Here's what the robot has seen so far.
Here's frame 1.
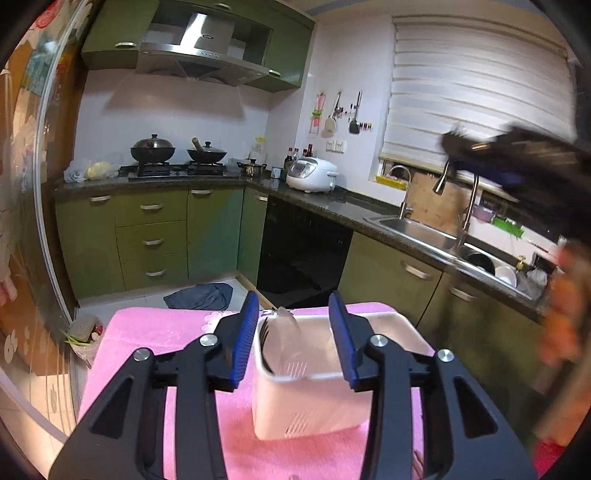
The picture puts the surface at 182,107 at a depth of 4.6 feet.
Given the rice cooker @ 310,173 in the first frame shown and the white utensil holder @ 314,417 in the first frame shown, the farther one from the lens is the rice cooker.
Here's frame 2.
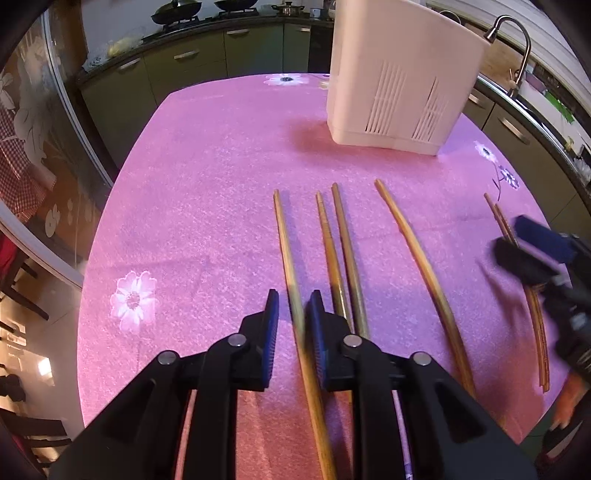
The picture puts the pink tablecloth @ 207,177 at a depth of 0.6 feet.
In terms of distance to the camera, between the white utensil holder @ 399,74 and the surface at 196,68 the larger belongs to the surface at 196,68.
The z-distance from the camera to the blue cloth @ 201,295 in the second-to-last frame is 4.8 feet.
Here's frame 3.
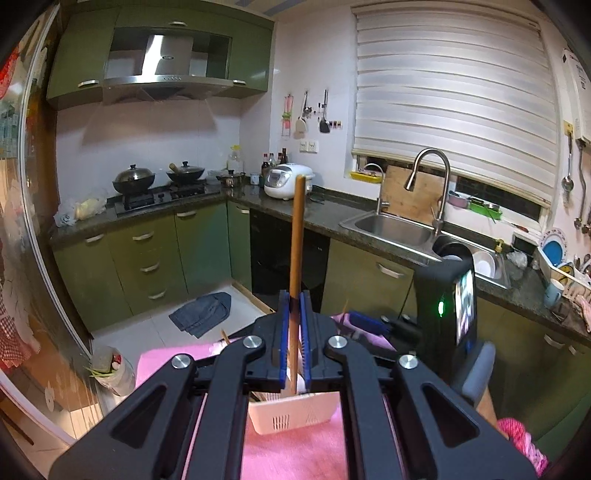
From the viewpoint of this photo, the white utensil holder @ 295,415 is 0.8 feet away.
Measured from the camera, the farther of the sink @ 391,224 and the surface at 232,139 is the surface at 232,139.
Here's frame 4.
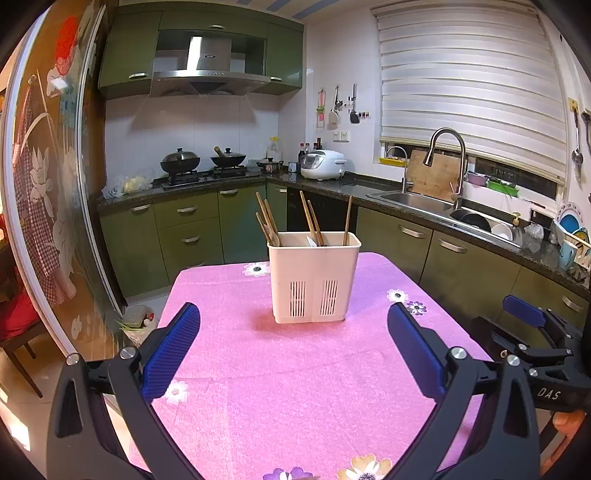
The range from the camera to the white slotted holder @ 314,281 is 1.2 feet.
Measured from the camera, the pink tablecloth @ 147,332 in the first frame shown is 0.9 feet away.
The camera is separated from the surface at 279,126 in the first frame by 6.1 feet.
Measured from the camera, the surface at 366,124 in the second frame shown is 0.6 feet away.
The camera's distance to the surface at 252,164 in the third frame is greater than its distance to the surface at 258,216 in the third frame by 2.1 feet.
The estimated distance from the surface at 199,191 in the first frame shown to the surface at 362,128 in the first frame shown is 3.8 feet.
